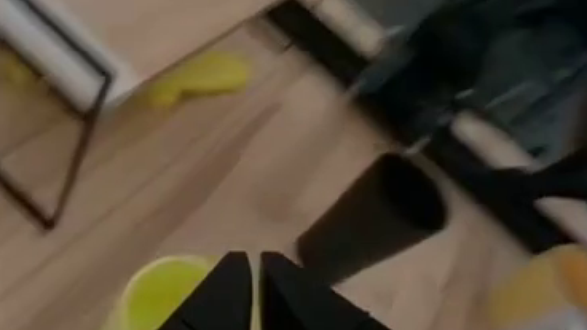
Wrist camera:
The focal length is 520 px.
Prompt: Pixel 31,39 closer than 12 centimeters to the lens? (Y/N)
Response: N.

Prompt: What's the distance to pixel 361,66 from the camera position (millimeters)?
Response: 729

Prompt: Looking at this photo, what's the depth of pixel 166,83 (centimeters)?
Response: 51.7

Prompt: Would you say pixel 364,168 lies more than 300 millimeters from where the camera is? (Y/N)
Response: Y.

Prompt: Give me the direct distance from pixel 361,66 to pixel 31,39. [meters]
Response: 0.505

